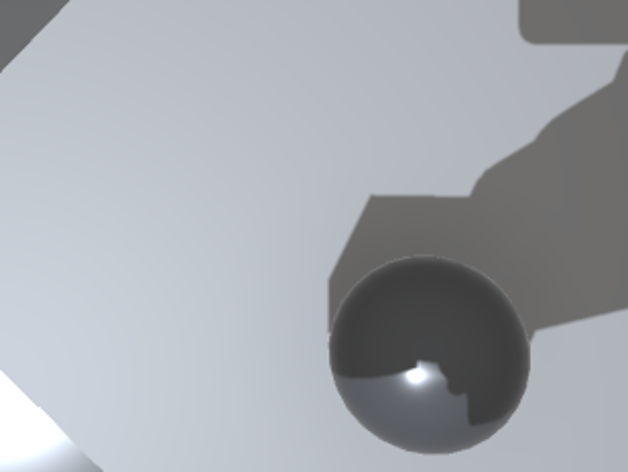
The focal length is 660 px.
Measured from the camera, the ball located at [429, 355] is 17 cm away.
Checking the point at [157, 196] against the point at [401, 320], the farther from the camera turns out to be the point at [157, 196].
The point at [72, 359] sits 22 cm from the camera.
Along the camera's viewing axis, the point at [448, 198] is 23 cm out.
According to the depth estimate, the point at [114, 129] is 22 cm from the camera.
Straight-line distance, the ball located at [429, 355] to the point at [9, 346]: 14 cm.
